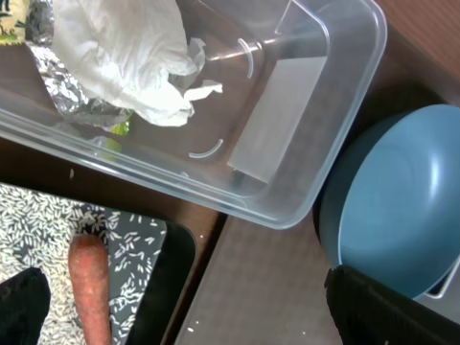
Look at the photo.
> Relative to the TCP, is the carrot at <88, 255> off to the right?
Nope
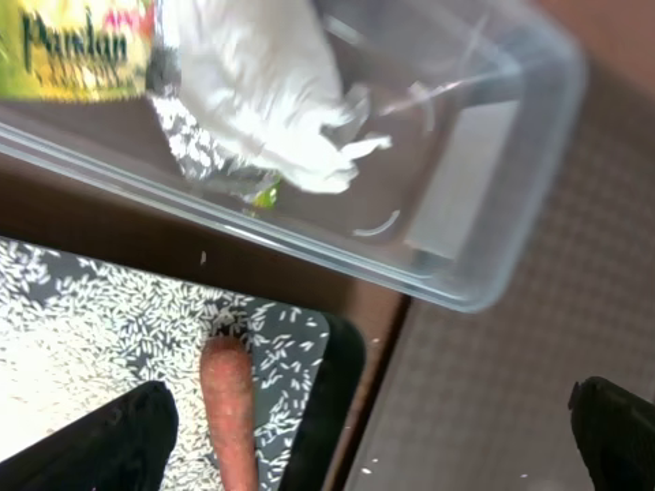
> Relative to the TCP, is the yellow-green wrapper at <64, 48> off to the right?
Nope
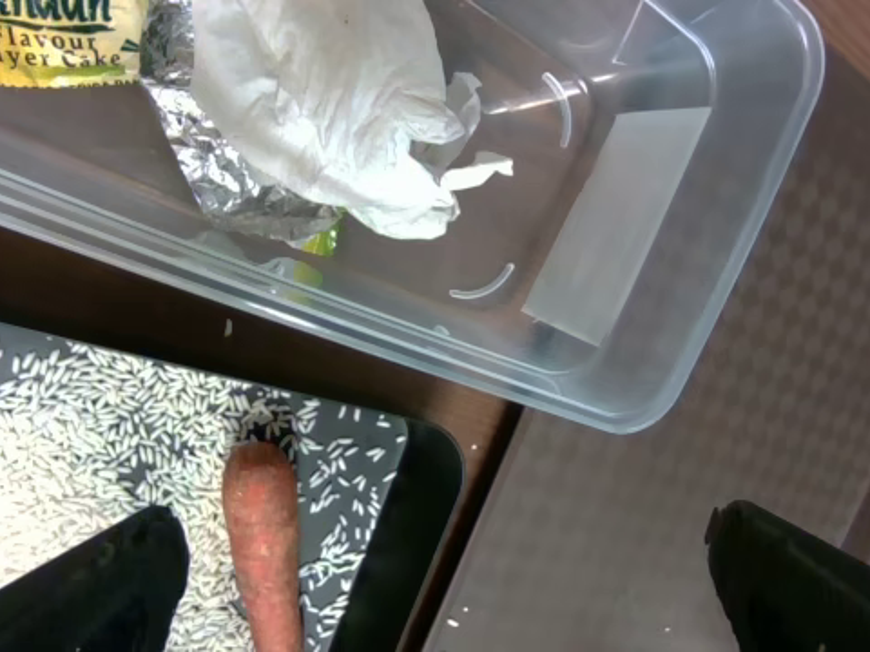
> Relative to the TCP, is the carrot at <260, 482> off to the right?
Nope
